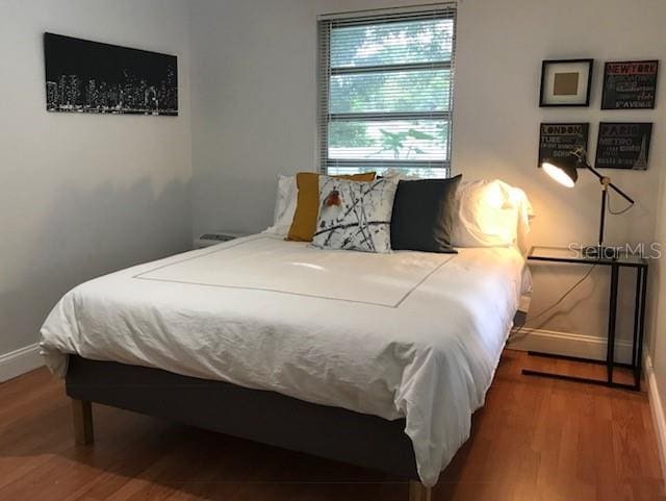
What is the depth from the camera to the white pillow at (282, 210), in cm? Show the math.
Edges: (292, 175), (275, 235)
Real span across the view ≈ 36.9 cm
Apparent span = sqrt((292 - 275)^2 + (235 - 175)^2) = 62 px
Focal length ≈ 610 px
Distance = focal length * real span / apparent span = 610 * 36.9 / 62 = 363.0 cm
